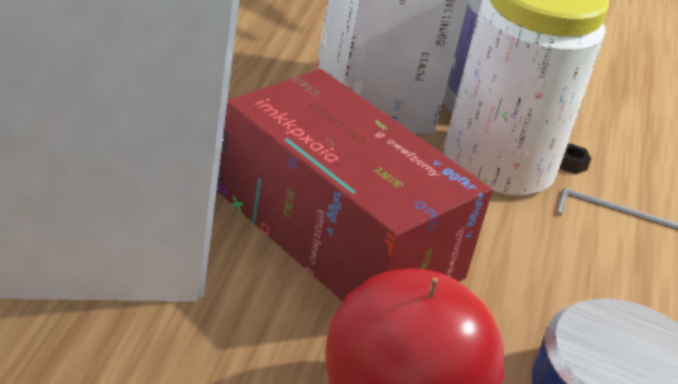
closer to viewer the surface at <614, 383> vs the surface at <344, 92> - the surface at <614, 383>
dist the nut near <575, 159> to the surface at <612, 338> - 7.7 in
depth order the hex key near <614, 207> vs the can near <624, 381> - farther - the hex key
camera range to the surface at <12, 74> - 18.7 in
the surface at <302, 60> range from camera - 31.3 in
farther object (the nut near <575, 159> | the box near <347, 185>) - the nut
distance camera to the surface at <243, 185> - 24.8 in
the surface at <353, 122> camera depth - 24.4 in
